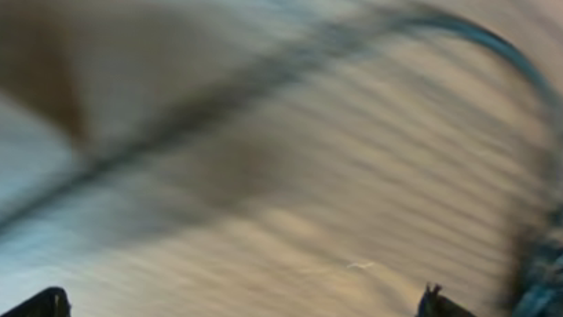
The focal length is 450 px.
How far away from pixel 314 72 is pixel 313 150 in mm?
25

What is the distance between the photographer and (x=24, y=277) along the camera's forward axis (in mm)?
123

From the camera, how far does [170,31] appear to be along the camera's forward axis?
0.337 feet

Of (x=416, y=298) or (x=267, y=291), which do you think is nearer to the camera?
(x=267, y=291)

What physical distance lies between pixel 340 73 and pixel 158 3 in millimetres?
53

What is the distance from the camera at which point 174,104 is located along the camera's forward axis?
0.369 ft

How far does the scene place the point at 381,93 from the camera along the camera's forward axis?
13.4 centimetres

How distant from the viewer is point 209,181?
12.9 centimetres

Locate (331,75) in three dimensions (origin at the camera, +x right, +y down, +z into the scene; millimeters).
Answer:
(13, -23, 125)

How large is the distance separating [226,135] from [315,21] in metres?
0.038

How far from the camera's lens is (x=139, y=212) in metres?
0.126

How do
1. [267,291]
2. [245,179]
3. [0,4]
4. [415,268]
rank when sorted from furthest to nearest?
[415,268] → [267,291] → [245,179] → [0,4]

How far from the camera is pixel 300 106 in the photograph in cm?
12.7

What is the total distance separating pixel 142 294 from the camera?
14.3 centimetres

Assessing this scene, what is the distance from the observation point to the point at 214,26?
106 millimetres

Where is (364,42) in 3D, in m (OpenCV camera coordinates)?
(0.022, -0.032, 0.123)

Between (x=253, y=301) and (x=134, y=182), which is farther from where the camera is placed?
(x=253, y=301)

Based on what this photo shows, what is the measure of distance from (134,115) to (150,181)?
0.021 meters

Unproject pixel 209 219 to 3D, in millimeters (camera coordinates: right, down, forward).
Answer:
(-22, 19, 136)

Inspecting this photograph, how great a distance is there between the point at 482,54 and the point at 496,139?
36 mm

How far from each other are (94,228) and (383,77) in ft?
0.306

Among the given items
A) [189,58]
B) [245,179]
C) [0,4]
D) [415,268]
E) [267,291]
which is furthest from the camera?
[415,268]

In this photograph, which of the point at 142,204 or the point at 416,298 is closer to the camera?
the point at 142,204
